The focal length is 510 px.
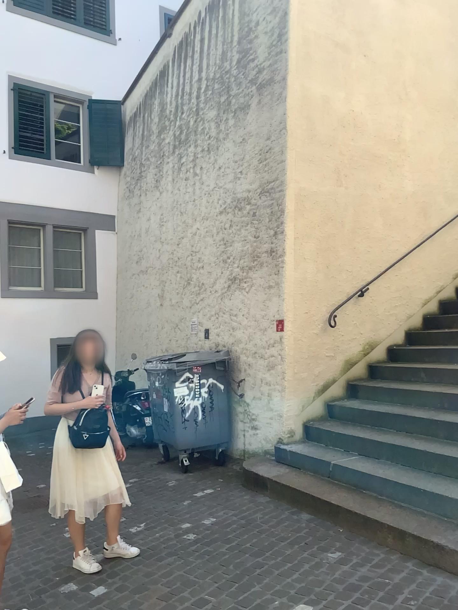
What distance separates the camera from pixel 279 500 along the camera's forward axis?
433 centimetres

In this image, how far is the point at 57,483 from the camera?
3.39 m

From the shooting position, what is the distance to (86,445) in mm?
3584

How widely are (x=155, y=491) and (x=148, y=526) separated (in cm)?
93

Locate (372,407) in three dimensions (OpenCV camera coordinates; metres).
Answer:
(1.37, 1.01, 4.92)

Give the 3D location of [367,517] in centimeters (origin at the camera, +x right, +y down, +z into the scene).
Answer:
(96, 150, 357)

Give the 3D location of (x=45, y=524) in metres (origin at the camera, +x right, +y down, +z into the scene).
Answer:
(-1.60, 1.92, 4.42)

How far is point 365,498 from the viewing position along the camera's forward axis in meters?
3.80

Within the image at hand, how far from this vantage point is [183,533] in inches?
152

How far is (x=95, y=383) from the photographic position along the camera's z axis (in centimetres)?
357

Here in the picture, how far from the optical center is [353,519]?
12.3ft

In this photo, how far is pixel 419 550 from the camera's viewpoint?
10.4 ft

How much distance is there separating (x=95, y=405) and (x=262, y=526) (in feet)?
5.09

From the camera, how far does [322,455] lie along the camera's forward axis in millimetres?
4555
